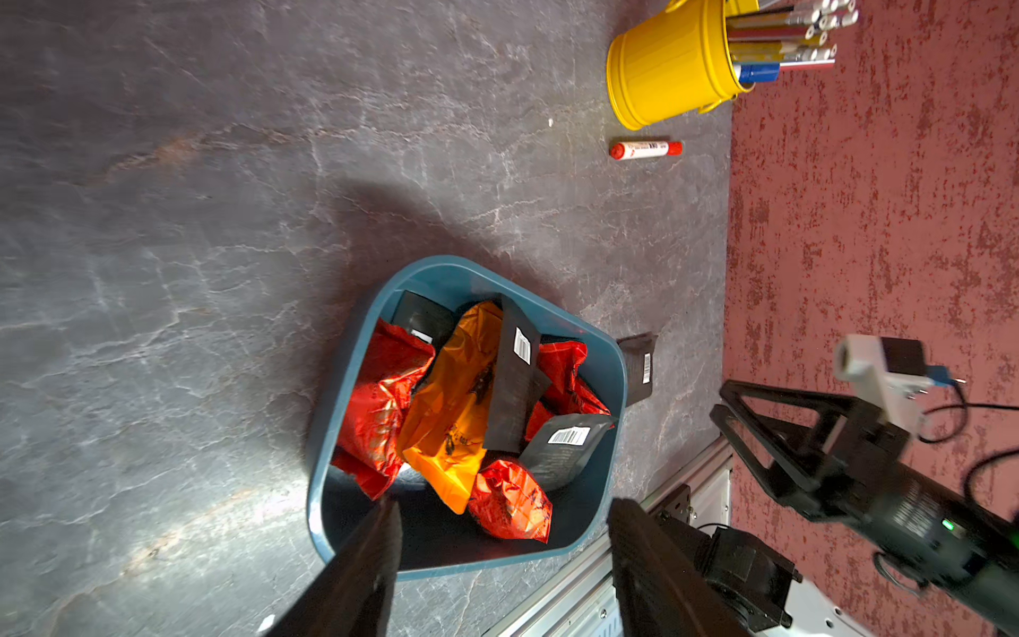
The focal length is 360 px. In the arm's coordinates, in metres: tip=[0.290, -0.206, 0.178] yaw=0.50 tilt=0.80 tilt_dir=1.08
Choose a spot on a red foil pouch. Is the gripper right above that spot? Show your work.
Red foil pouch: pixel (398, 356)
Spot straight below the gripper: (352, 407)
Offset right in the picture ≈ 0.027 m
Offset up in the picture ≈ 0.022 m
Picture right, in the arm's axes = (cos(yaw), sin(yaw)) = (cos(0.50), sin(0.50)) = (0.878, 0.479)
Picture up, in the arm's axes = (-sin(yaw), cos(yaw)) = (-0.479, 0.878)
Move = offset right × picture right + offset up × picture up = 0.027 × (0.878, 0.479) + 0.022 × (-0.479, 0.878) = (0.013, 0.032) m
Target = tip + move = (0.290, -0.206) + (0.013, 0.032) = (0.303, -0.174) m
Distance to move = √(0.013² + 0.032²) = 0.035 m
Lined up (within 0.02 m)? 0.035 ≥ 0.02, so no
